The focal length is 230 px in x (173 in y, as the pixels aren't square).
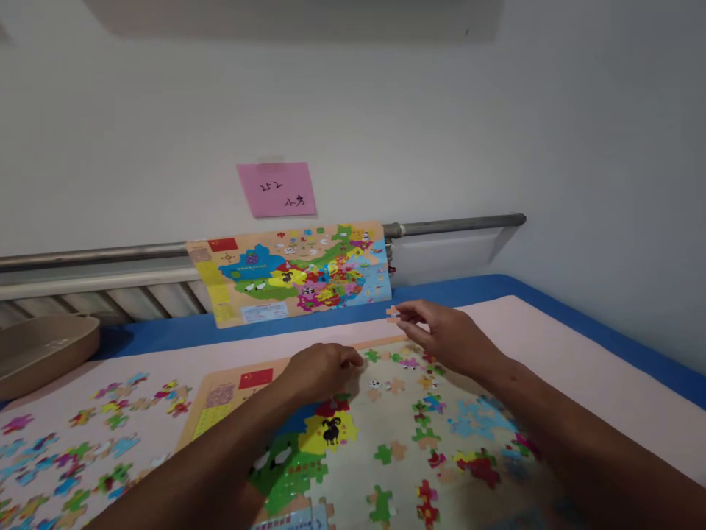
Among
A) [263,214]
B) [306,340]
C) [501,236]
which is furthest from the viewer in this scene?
[501,236]

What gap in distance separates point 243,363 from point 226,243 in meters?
0.318

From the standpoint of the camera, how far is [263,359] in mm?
431

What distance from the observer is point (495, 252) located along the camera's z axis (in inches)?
28.92

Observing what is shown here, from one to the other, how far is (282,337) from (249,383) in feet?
0.401

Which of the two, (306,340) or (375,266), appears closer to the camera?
(306,340)

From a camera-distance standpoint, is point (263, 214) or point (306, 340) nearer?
point (306, 340)

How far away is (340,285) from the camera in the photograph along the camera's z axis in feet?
1.858

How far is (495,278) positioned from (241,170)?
2.326 feet

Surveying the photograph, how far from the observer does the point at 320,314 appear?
23.20 inches

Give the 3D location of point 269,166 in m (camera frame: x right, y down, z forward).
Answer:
(-0.172, -0.270, 0.482)

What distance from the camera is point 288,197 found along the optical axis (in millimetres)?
526

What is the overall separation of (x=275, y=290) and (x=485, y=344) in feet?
1.443

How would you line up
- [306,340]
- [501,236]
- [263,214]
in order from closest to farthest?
[306,340] → [263,214] → [501,236]

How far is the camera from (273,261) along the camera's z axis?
532 millimetres

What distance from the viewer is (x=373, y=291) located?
591 millimetres

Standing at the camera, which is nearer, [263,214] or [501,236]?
[263,214]

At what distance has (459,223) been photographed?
1.902ft

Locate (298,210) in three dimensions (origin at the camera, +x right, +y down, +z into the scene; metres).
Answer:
(-0.127, -0.169, 0.549)

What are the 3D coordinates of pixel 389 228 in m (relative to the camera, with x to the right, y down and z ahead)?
(0.087, -0.115, 0.552)

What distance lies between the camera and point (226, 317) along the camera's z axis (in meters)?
0.544

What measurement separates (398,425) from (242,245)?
49.4 cm

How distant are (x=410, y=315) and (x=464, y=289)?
37.6cm
